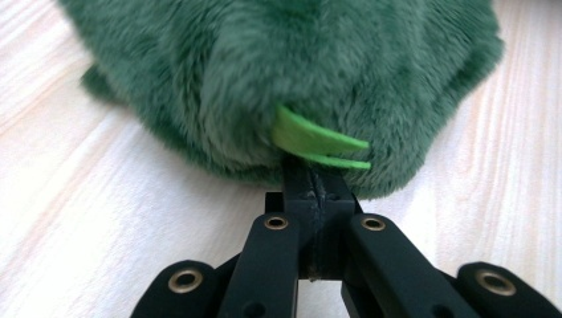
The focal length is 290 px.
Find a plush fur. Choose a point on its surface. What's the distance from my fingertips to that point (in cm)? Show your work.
Where the fingertips would meet: at (305, 178), depth ≈ 11.4 cm
Plush fur: at (292, 73), depth ≈ 8.6 cm
Ahead = object depth − fingertip depth = 8.6 − 11.4 = -2.8 cm
Right of the fingertips ≈ -0.6 cm
Down from the fingertips ≈ -3.3 cm
Straight-line distance = √(ahead² + right² + down²) = √((-2.8)² + (-0.6)² + (-3.3)²) = 4.4 cm
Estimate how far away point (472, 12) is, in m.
0.093
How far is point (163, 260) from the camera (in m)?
0.106
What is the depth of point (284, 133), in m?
0.079
